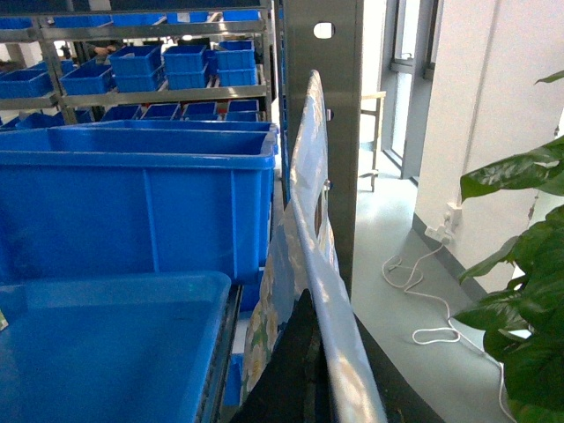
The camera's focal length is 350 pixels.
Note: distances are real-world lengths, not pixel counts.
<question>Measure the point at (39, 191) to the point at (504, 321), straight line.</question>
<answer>About 44.3 in.</answer>
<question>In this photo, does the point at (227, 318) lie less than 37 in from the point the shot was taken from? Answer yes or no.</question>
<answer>Yes.</answer>
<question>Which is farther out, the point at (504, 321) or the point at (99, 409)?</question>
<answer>The point at (504, 321).</answer>
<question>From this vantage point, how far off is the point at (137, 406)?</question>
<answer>About 11.5 in.</answer>
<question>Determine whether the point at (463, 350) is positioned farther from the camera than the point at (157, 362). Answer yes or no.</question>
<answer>Yes.</answer>
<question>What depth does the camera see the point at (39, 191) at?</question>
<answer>About 16.1 in.</answer>
